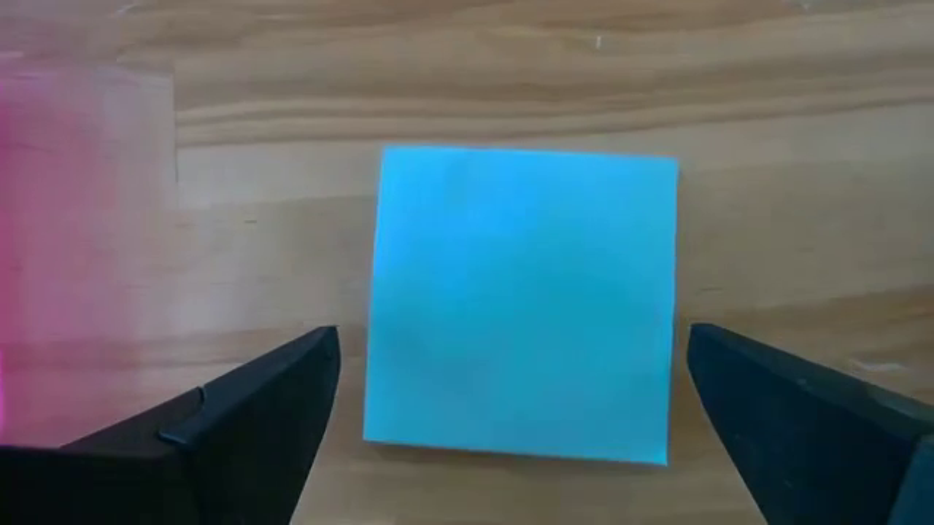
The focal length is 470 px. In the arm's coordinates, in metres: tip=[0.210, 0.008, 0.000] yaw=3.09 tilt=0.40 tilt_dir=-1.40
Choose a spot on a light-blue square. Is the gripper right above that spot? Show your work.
Light-blue square: at (523, 298)
Going straight down, the gripper lands at: (518, 340)
Gap right in the picture ≈ 0.000 m
Gap up in the picture ≈ 0.011 m
Picture right, in the arm's axes = (cos(yaw), sin(yaw)) = (cos(3.09), sin(3.09)) = (-0.999, 0.052)
Picture up, in the arm's axes = (-sin(yaw), cos(yaw)) = (-0.052, -0.999)
Move = gap right × picture right + gap up × picture up = 0.000 × (-0.999, 0.052) + 0.011 × (-0.052, -0.999) = (-0.001, -0.011) m
Target = tip + move = (0.210, 0.008) + (-0.001, -0.011) = (0.209, -0.003) m
Distance to move = √((-0.001)² + (-0.011)²) = 0.011 m
Lined up (within 0.02 m)? 0.011 < 0.02, so yes
